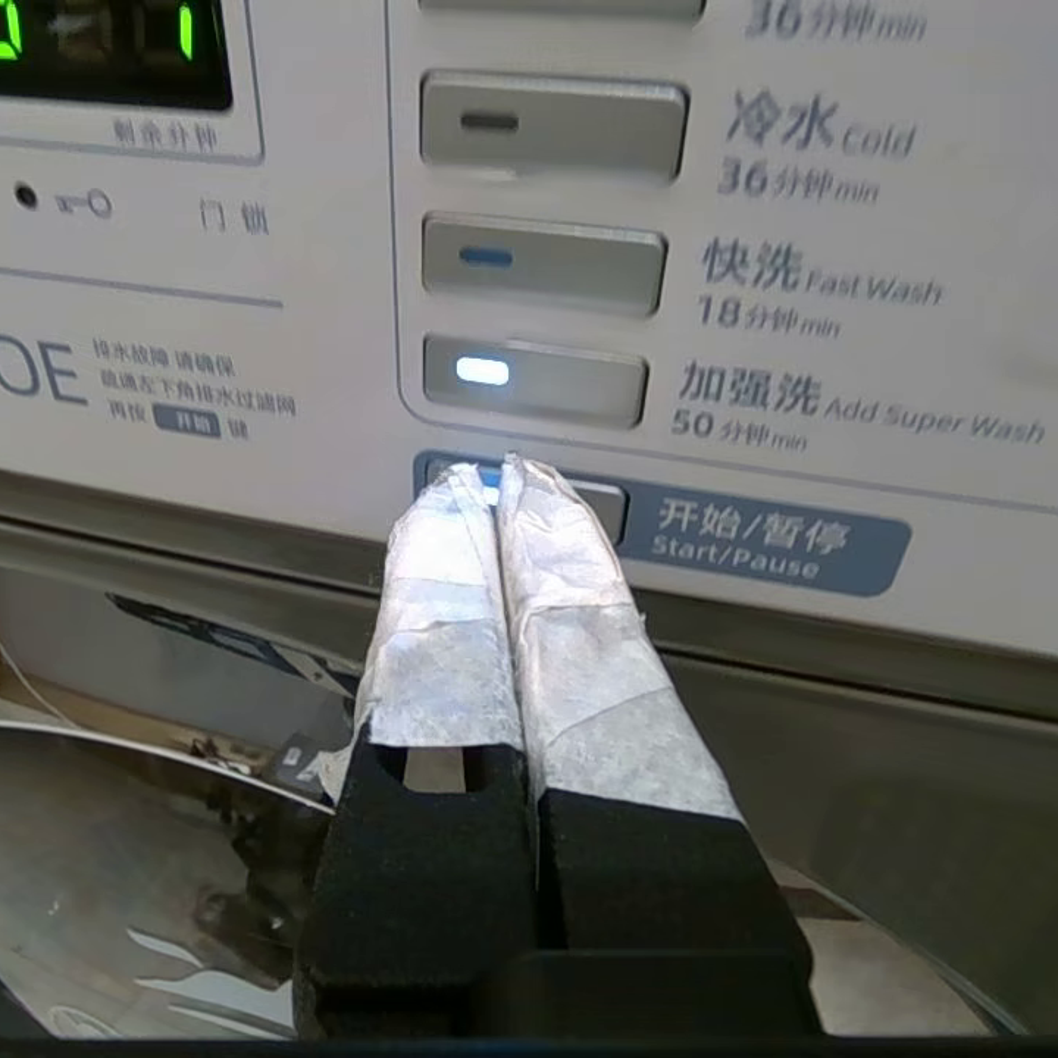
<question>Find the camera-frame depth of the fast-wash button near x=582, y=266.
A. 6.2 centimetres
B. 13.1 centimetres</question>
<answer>B</answer>
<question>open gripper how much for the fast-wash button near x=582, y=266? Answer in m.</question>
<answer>0.010 metres</answer>
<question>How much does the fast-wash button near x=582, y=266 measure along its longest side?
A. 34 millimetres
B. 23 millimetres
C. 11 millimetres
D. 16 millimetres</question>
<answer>A</answer>
